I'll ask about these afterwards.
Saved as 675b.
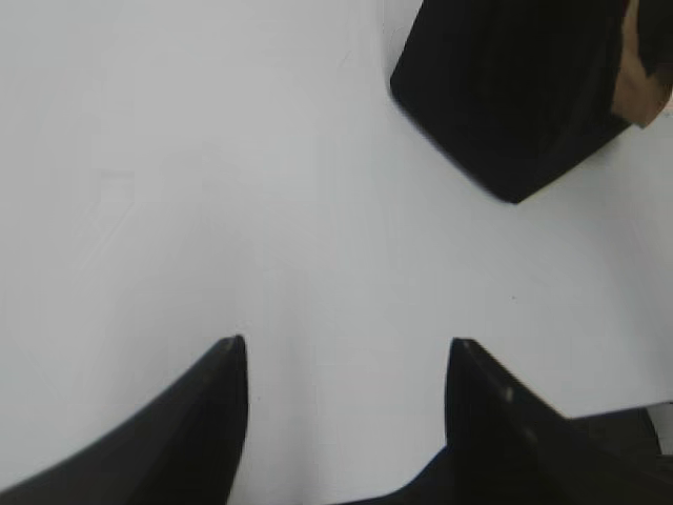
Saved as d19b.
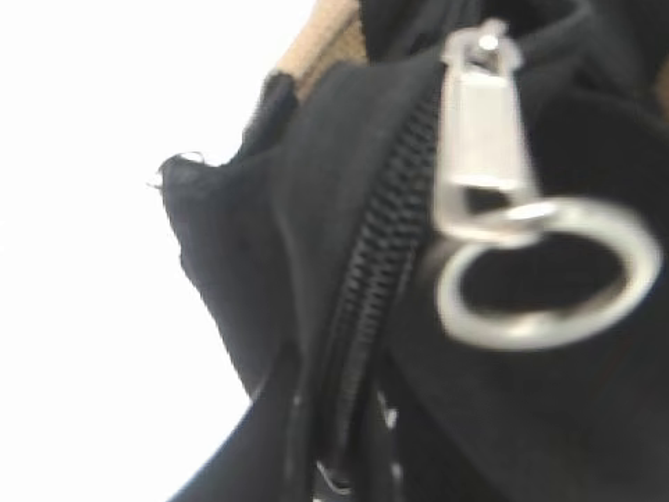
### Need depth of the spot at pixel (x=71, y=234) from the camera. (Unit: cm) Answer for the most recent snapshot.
31.1

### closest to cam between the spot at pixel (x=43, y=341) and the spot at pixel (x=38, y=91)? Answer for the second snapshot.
spot at pixel (x=43, y=341)

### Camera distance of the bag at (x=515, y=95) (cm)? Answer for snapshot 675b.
35.5

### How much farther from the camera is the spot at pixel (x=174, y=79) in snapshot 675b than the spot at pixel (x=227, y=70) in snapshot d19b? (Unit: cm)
10.9

